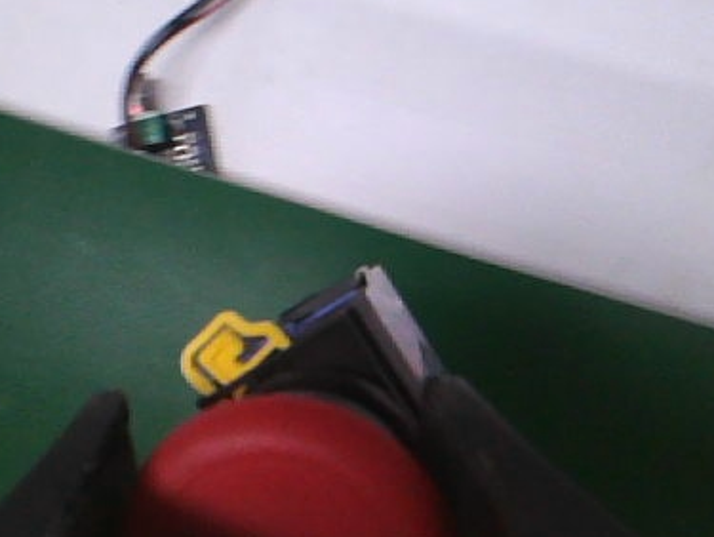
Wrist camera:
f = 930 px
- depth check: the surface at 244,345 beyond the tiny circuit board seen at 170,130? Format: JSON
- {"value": false}
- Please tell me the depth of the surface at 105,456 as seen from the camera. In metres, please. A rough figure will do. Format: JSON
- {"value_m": 0.10}
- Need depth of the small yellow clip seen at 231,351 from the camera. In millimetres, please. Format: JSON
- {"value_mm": 135}
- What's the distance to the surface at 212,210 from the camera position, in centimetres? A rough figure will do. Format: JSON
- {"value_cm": 25}
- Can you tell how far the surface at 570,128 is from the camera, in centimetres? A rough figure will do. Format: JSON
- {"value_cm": 31}
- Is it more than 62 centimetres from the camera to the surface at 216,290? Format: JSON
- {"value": false}
